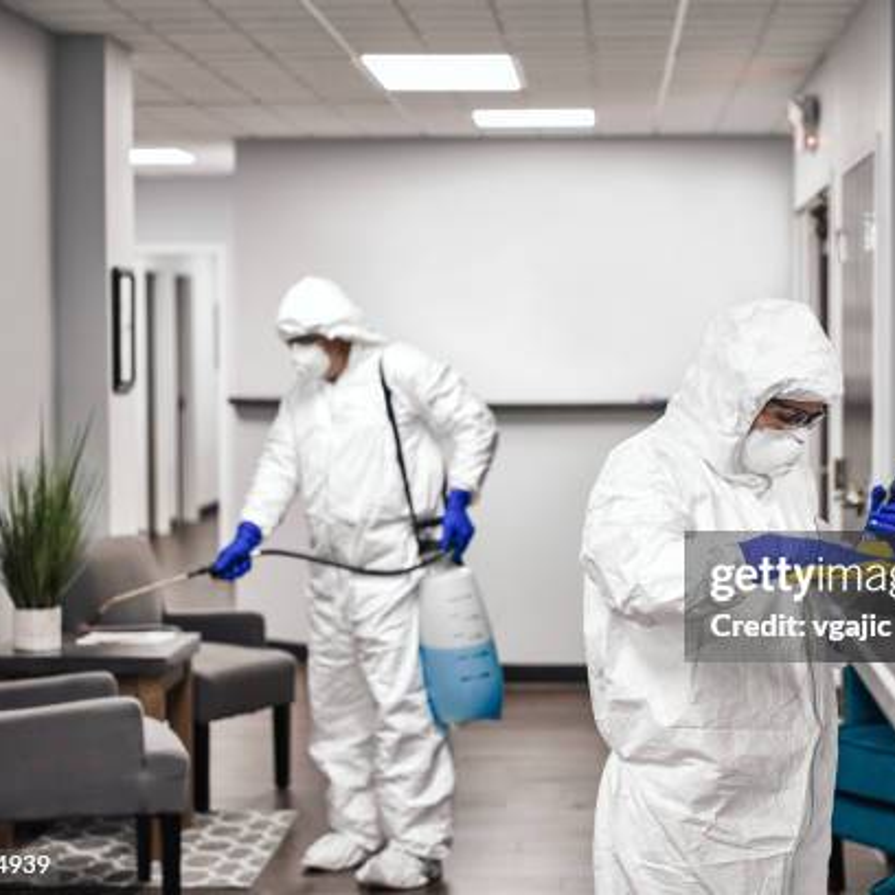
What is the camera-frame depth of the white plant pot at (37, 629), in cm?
416.8
